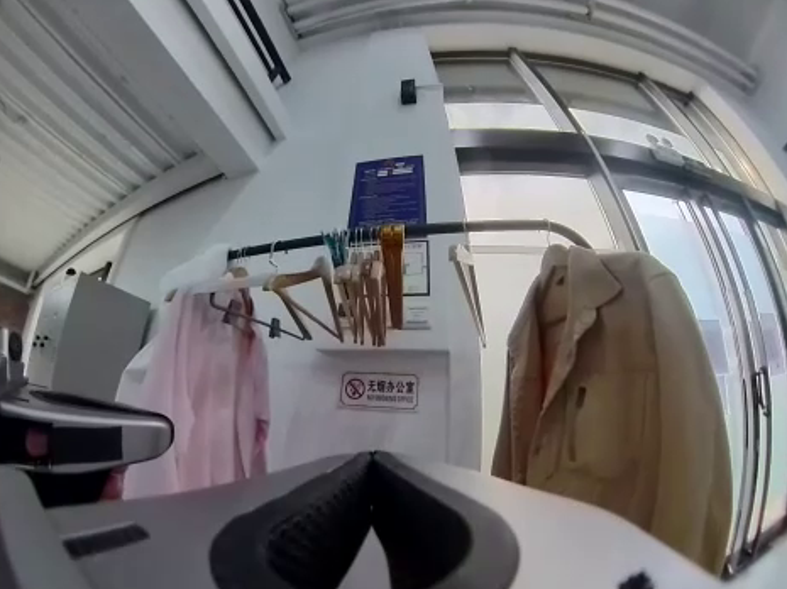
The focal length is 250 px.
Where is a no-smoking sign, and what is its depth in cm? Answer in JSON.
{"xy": [383, 390], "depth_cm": 78.6}
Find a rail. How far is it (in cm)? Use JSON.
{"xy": [486, 227], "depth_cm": 50.5}
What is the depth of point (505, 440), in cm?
56.8
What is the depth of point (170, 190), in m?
1.475
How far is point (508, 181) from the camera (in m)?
1.405
